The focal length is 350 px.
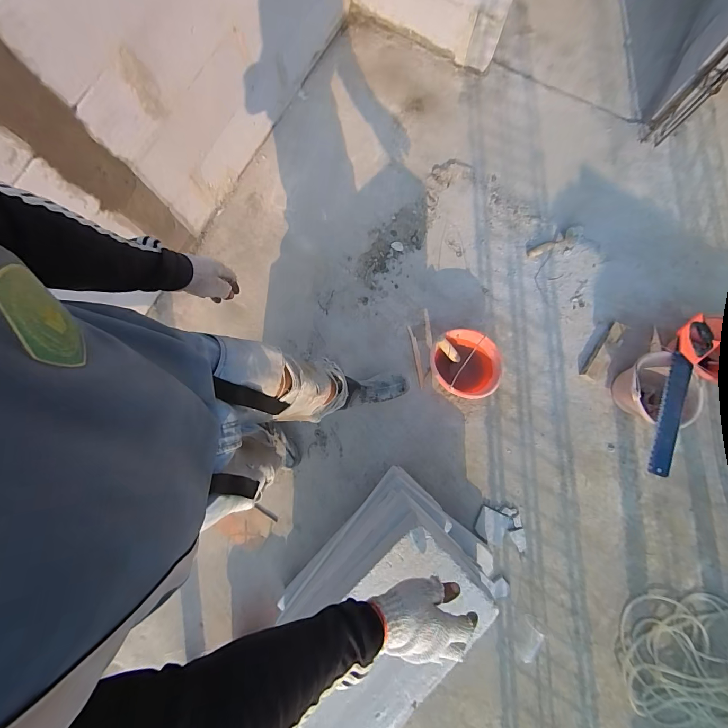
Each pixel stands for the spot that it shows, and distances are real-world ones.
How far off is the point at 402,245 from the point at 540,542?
1325 millimetres

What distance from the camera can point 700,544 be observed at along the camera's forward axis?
1.282m

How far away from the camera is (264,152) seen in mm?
1741

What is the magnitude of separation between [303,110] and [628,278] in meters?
1.784

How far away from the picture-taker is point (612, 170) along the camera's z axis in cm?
162.6

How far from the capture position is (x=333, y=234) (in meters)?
1.599

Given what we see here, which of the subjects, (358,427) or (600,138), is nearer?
(358,427)

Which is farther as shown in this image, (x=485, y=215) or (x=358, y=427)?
(x=485, y=215)

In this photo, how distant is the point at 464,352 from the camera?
129.8 centimetres

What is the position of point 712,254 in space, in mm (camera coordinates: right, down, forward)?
(1542, -484, 1529)

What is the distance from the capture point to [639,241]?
1558 mm

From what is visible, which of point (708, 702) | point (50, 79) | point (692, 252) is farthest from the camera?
point (692, 252)

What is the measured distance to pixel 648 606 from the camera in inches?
48.63

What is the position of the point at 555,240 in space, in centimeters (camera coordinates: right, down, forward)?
(85.2, -55.0, 154.2)

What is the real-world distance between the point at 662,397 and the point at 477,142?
4.729 ft

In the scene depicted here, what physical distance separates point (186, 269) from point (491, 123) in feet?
6.297

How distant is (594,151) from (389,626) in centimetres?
214.7

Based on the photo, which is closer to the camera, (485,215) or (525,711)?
(525,711)

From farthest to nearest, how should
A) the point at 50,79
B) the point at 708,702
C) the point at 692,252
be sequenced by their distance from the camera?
1. the point at 692,252
2. the point at 708,702
3. the point at 50,79

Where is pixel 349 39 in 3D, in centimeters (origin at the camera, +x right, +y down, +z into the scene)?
(-7.9, -181.8, 193.5)

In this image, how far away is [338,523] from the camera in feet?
4.325

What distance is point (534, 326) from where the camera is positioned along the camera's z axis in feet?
4.833

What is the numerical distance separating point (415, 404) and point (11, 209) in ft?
4.058
